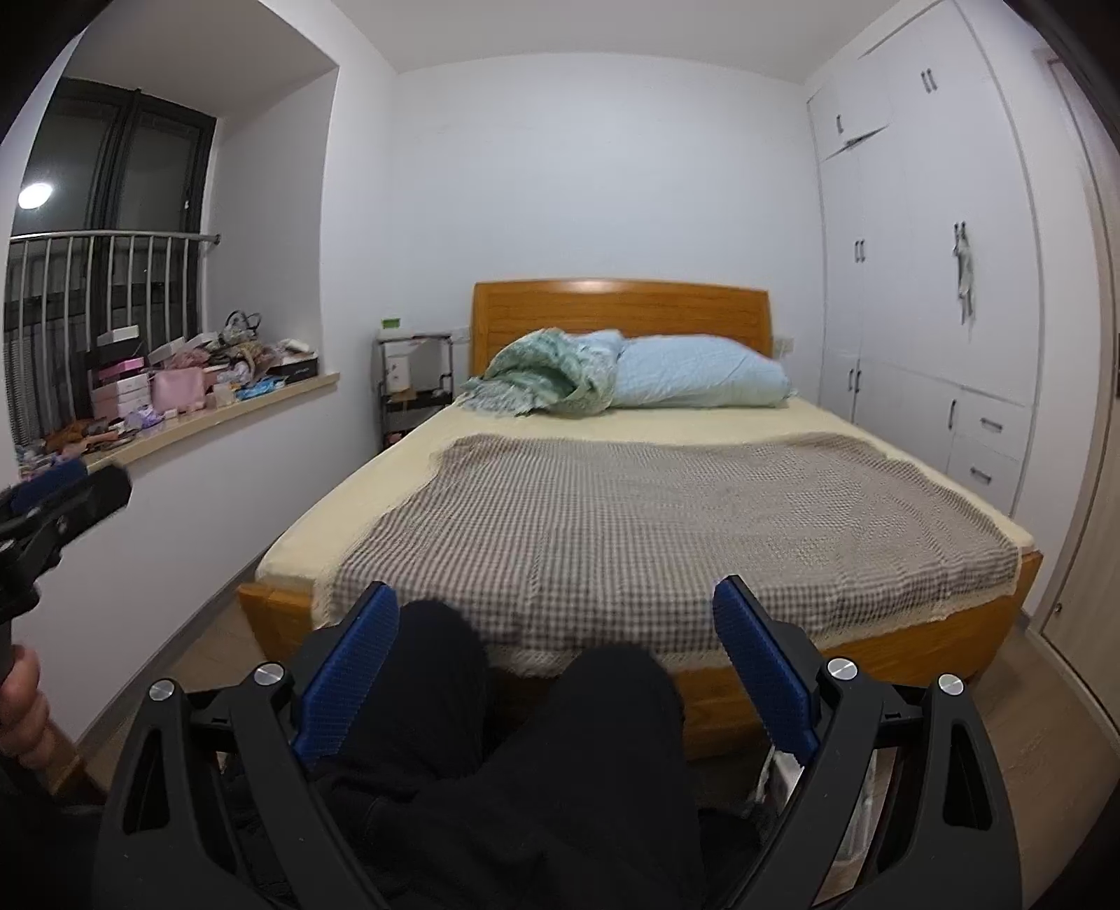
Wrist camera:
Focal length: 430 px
Which is the closer of the two, the wooden headboard near 573,304 or the green blanket near 554,371? Tell me briefly.
The green blanket.

I'm about to grab the green blanket near 554,371. How wide is it? Answer in feet. A rough figure will do. Tell me briefly.
About 1 foot across.

How far is the wooden headboard near 573,304 from the blue pillow near 663,371? Answer in feet. A rough figure will do. Tell me briefly.
Approximately 3 feet.

